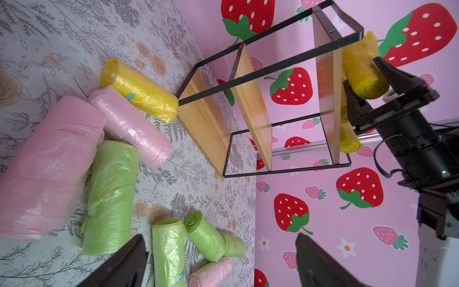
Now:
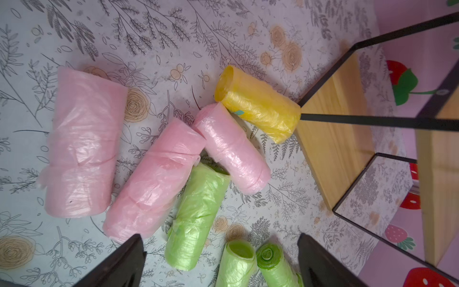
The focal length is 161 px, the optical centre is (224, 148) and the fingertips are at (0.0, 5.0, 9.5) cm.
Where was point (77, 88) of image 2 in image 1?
out of view
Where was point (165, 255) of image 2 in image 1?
[86, 249]
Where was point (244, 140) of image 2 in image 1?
[141, 116]
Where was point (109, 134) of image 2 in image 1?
out of view
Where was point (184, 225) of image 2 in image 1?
[104, 202]
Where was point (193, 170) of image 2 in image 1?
[98, 149]
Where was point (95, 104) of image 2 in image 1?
out of view
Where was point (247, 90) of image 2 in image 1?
[133, 77]
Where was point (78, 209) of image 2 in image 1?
out of view
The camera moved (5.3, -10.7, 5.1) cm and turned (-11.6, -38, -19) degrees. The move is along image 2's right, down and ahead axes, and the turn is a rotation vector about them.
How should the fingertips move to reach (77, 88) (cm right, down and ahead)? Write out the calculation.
Same point in image 1: out of view, so can't triangulate
Depth ≈ 13.9 cm
Right of the camera ≈ -12.7 cm
Down from the camera ≈ -5.0 cm
Offset = (right, down, depth) − fingertips = (-12.7, -5.0, 13.9) − (0.0, 5.0, 9.5) = (-12.7, -10.0, 4.4) cm
Between the fingers? no
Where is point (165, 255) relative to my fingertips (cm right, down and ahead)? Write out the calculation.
Same point in image 1: (86, 249)
Lens distortion: small
With the camera's turn undone = (86, 249) rotated by (11.6, 38, 19) degrees = (207, 169)
Disparity in y = 169 − 255 = -86 px
Pixels from centre = 169 − 148 = 21 px
Depth = (focal length × move down − pixels from centre × move ahead) ÷ disparity = (161 × (-10.7) − 21 × 5.1) ÷ (-86) = (-1722.7 − 107.1) ÷ (-86) = -1829.8 ÷ (-86) = 21.3 cm
Right of the camera ≈ -7.7 cm
Down from the camera ≈ 13.2 cm
Offset = (right, down, depth) − fingertips = (-7.7, 13.2, 21.3) − (0.0, 5.0, 9.5) = (-7.7, 8.2, 11.8) cm
Between the fingers? no
